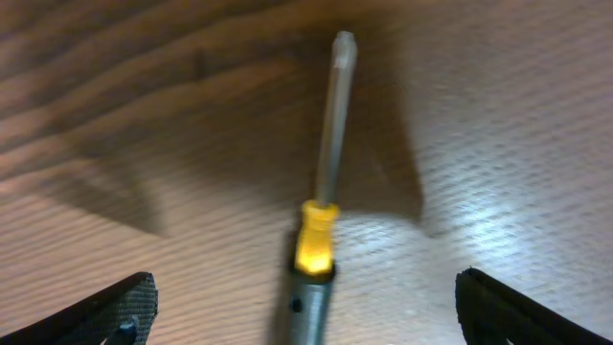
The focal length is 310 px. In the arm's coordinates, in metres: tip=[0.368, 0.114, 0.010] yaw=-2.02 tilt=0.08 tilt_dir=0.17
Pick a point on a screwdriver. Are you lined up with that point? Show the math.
Screwdriver: at (311, 267)
Where the gripper would land: (308, 249)
Error right in the picture ≈ 0.002 m
Error up in the picture ≈ -0.008 m
Picture right, in the arm's axes = (cos(yaw), sin(yaw)) = (cos(-2.02), sin(-2.02)) = (-0.434, -0.901)
Picture up, in the arm's axes = (-sin(yaw), cos(yaw)) = (0.901, -0.434)
Move = error right · picture right + error up · picture up = 0.002 · (-0.434, -0.901) + (-0.008) · (0.901, -0.434) = (-0.008, 0.002) m
New position = tip + move = (0.368, 0.114) + (-0.008, 0.002) = (0.360, 0.116) m
Length of the move = √((-0.008)² + 0.002²) = 0.008 m
Lined up (within 0.02 m)? 0.008 < 0.02, so yes
